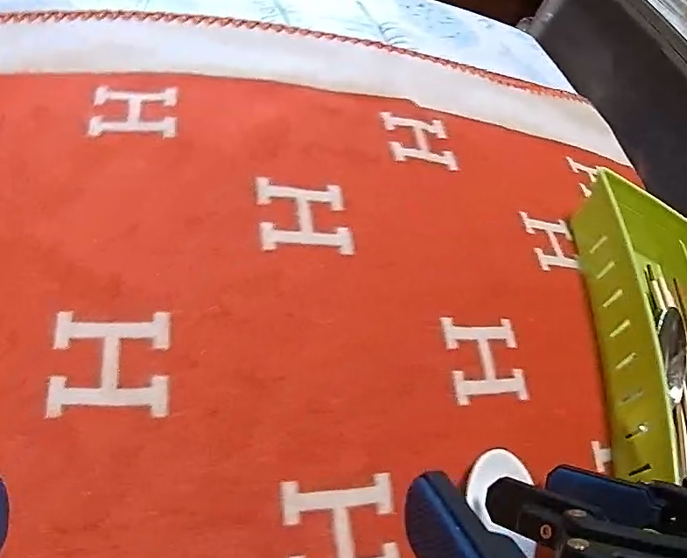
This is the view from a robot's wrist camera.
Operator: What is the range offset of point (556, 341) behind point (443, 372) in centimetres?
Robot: Approx. 4.1 centimetres
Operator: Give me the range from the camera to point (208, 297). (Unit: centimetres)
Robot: Approx. 21.7 centimetres
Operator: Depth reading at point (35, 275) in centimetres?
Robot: Approx. 19.3 centimetres
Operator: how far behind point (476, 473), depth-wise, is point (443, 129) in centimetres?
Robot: Approx. 13.5 centimetres
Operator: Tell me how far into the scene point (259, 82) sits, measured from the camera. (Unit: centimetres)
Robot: Approx. 31.1 centimetres
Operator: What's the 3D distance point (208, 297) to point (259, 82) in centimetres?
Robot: Approx. 15.9 centimetres
